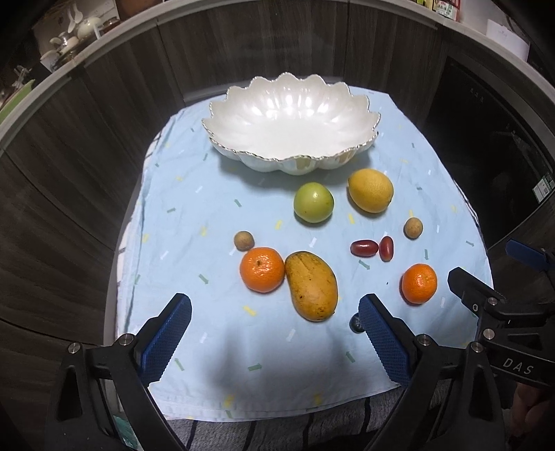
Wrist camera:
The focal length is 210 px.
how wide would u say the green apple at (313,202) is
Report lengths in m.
I'd estimate 0.048 m.

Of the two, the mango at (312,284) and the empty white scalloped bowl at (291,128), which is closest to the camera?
That would be the mango.

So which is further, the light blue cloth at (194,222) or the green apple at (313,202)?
The light blue cloth sits farther back.

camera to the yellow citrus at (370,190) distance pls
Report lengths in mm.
About 234 mm from the camera.

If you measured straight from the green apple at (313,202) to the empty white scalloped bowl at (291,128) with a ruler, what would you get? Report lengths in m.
~0.200 m

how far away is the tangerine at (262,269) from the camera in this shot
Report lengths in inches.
It's about 8.2 in away.

